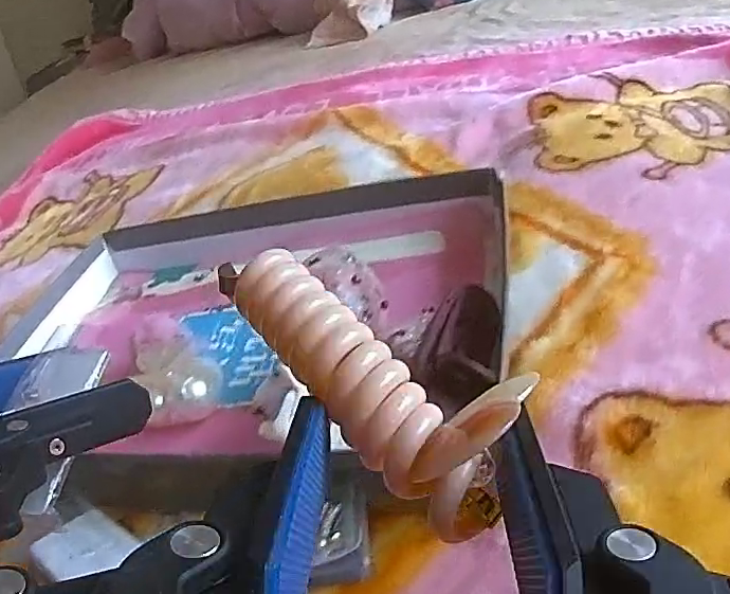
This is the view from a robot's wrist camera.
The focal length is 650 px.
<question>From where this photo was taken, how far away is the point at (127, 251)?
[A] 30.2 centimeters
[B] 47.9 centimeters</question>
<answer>B</answer>
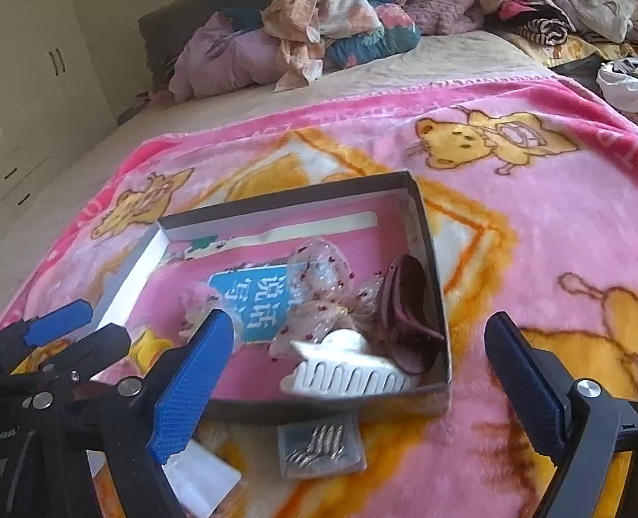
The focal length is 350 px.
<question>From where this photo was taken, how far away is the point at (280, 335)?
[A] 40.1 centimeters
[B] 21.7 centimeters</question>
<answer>B</answer>
